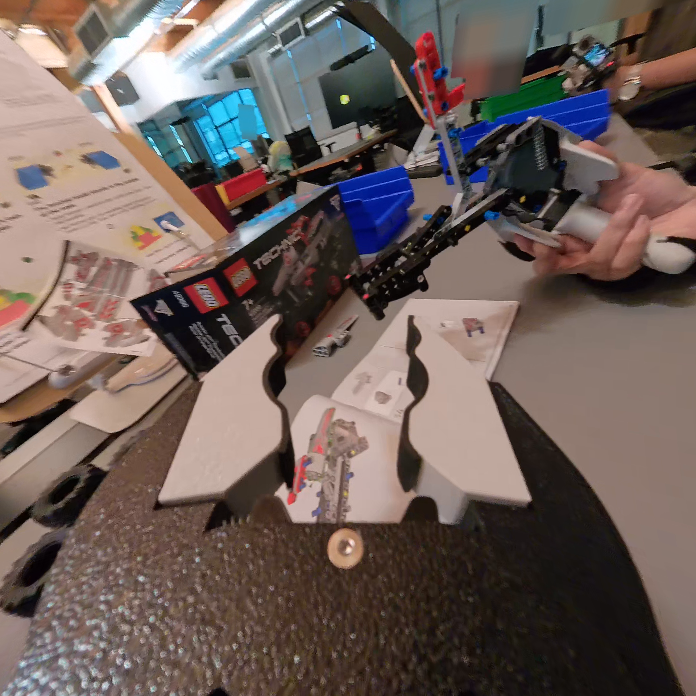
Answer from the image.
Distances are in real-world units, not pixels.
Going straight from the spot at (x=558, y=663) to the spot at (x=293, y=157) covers 507 centimeters.
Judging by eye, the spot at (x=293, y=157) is 420 centimeters from the camera.
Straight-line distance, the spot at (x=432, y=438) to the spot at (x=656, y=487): 18 centimeters.
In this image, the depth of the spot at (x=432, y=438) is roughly 7 centimeters.
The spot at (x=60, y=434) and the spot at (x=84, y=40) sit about 612 centimeters from each other.
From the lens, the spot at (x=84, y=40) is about 378 centimeters away.
